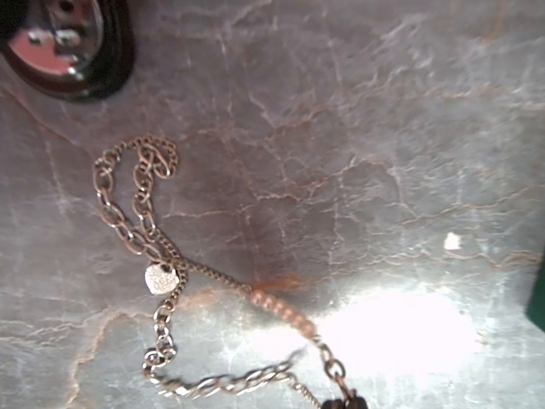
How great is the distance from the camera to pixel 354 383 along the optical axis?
134mm

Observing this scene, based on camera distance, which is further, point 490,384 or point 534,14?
point 490,384

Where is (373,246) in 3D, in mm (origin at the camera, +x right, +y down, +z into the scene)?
(40, 15, 124)

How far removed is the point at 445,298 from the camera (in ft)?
0.405

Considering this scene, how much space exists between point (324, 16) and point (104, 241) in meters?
0.108

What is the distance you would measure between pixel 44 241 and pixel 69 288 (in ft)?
0.059

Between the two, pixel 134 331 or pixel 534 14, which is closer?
pixel 534 14

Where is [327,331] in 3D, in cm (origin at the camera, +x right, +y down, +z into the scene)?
(2.3, 4.9, 13.1)

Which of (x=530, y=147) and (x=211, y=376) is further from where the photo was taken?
(x=211, y=376)

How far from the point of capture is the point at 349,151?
120mm

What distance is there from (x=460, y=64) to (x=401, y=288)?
3.25 inches

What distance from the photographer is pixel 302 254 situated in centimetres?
12.8

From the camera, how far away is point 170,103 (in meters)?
0.126

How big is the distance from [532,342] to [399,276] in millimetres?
70

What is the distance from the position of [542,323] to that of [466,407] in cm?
5.1

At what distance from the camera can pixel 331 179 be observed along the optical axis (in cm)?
12.2

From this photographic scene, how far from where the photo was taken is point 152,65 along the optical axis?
12.5 cm

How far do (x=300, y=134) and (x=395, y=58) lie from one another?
4.2cm

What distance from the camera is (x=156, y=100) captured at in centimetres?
12.6

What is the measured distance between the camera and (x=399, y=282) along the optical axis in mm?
125

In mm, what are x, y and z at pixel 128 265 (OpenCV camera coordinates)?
(-51, 22, 136)
